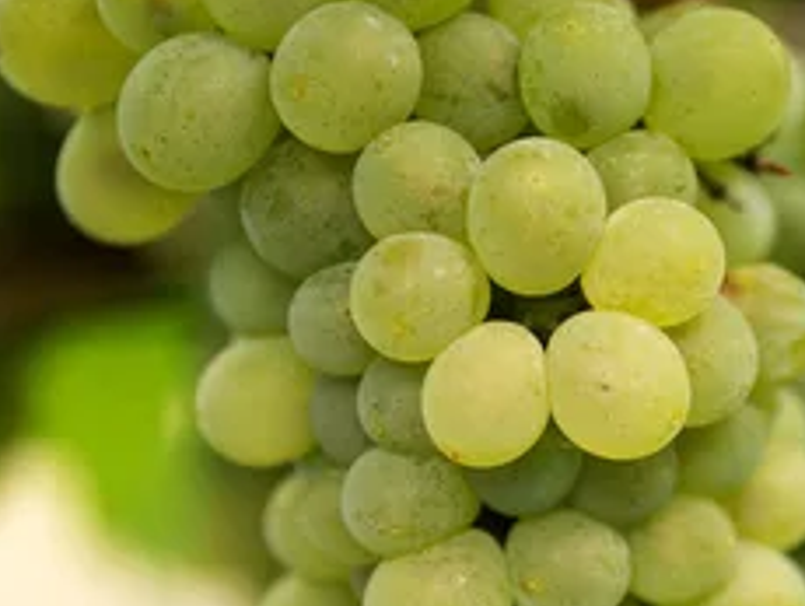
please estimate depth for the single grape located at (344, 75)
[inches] 11.5
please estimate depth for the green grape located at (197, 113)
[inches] 11.7
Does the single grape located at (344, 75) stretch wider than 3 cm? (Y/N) N.
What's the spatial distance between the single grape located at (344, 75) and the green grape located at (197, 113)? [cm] 1.5
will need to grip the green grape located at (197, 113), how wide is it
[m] 0.013
